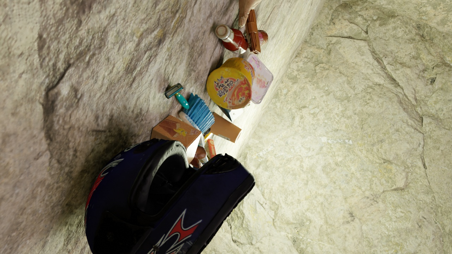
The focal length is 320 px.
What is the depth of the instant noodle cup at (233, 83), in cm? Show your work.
Edges: (230, 58), (230, 109)
True span across the line of sight ≈ 15.5 cm
Span in the image = 109 - 58 = 51 px
Distance from the camera = focal length · true span / span in the image = 320 · 15.5 / 51 = 97.3 cm
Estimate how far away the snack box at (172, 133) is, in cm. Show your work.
Edges: (153, 127), (195, 154)
True span across the line of sight ≈ 12.1 cm
Span in the image = √((195 - 153)² + (154 - 127)²) = 50 px
Distance from the camera = focal length · true span / span in the image = 320 · 12.1 / 50 = 77.4 cm
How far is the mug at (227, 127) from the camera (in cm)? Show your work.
Edges: (212, 114), (241, 129)
True span across the line of sight ≈ 12.0 cm
Span in the image = √((241 - 212)² + (129 - 114)²) = 33 px
Distance from the camera = focal length · true span / span in the image = 320 · 12.0 / 33 = 116.4 cm
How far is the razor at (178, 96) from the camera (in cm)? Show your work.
Edges: (171, 86), (187, 109)
True span across the line of sight ≈ 6.6 cm
Span in the image = √((187 - 171)² + (109 - 86)²) = 28 px
Distance from the camera = focal length · true span / span in the image = 320 · 6.6 / 28 = 75.4 cm
